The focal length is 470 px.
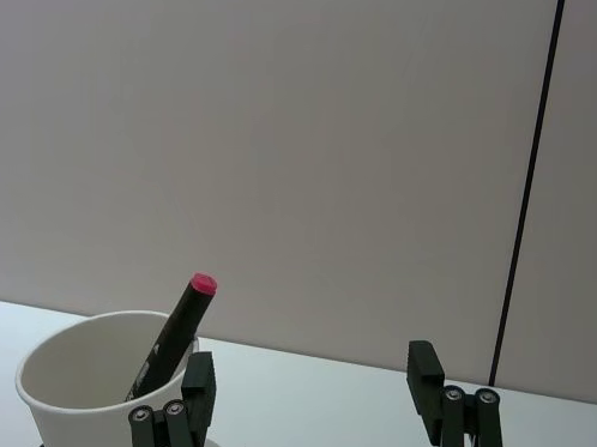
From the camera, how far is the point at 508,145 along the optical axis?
12.81 inches

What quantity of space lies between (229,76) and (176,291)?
211mm

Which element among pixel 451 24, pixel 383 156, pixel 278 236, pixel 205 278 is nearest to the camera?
pixel 205 278

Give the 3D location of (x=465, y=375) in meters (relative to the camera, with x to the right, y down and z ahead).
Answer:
(0.142, 0.130, 0.400)

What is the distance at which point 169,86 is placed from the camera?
0.382 m

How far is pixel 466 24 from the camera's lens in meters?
0.306

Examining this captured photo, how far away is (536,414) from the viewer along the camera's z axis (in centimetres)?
36.9

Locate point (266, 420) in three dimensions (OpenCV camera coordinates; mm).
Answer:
(-25, 152, 364)

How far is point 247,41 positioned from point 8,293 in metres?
0.393

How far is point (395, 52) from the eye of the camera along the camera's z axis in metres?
0.325

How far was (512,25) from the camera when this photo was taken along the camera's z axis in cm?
29.9

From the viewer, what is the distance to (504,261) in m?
0.356

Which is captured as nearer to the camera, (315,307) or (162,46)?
(162,46)

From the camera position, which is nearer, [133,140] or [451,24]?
[451,24]

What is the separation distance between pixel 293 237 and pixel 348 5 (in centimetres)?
18.3

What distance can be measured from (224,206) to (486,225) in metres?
0.211

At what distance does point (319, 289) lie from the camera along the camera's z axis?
0.410m

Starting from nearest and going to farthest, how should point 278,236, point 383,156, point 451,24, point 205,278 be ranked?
1. point 205,278
2. point 451,24
3. point 383,156
4. point 278,236

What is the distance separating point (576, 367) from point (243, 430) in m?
0.264

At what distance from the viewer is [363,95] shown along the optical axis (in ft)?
1.119

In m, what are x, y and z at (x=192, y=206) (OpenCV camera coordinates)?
(-0.093, -0.015, 0.417)

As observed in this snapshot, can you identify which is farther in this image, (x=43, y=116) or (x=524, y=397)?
(x=43, y=116)

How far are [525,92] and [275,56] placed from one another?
0.176 m
